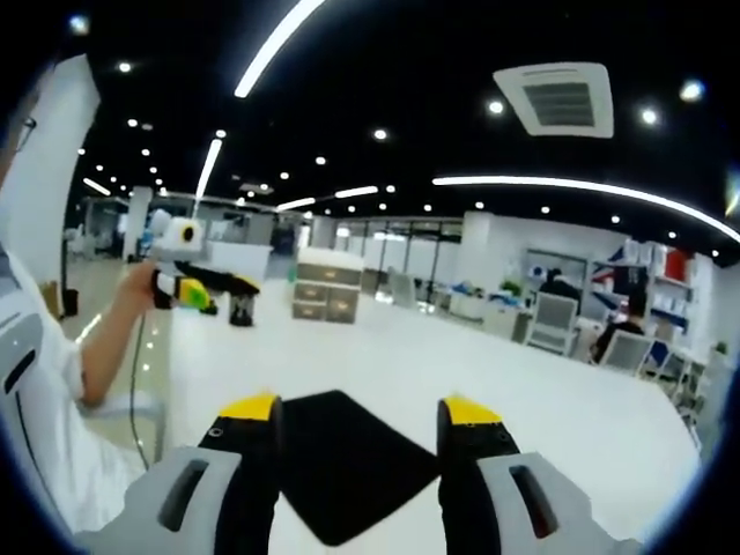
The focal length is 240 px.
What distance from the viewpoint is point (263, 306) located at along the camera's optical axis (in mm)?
929

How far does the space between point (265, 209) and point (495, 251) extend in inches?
223.25

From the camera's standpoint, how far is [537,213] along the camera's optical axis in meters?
4.060

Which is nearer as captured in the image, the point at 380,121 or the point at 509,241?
the point at 380,121

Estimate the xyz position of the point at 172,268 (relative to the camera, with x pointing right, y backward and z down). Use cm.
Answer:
(-25.8, -25.6, -2.4)

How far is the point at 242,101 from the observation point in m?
2.164

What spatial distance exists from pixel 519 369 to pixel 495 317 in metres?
2.133

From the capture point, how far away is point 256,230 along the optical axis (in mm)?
5835

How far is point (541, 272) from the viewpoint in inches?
161.63

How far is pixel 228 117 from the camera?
2.510 metres

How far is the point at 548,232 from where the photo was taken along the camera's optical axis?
3.994m

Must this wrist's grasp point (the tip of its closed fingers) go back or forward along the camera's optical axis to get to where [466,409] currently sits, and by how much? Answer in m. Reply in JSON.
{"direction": "back", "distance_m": 0.038}

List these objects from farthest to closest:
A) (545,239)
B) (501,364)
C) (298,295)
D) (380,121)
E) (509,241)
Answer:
(509,241)
(545,239)
(380,121)
(298,295)
(501,364)

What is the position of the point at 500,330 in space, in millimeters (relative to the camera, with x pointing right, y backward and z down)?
(1534, -2448, 495)

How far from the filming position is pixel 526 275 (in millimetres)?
4347

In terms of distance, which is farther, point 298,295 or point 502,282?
point 502,282

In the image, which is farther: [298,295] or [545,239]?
[545,239]

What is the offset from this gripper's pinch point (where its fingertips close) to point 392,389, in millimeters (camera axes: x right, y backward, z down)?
(46, -344, 156)

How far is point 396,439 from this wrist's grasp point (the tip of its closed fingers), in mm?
256

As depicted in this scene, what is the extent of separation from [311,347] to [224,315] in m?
0.353

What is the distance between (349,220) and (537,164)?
4.198m

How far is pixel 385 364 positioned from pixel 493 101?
7.908 feet

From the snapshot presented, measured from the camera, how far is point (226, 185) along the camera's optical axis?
17.369 feet

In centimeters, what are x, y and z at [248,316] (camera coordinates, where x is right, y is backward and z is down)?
(-35.7, -68.9, 9.1)

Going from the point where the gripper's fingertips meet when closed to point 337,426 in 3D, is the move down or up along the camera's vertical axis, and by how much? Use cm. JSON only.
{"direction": "down", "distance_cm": 15.9}

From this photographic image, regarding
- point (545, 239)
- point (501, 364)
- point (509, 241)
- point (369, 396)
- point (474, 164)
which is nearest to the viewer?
point (369, 396)

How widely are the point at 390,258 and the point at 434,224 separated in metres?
1.315
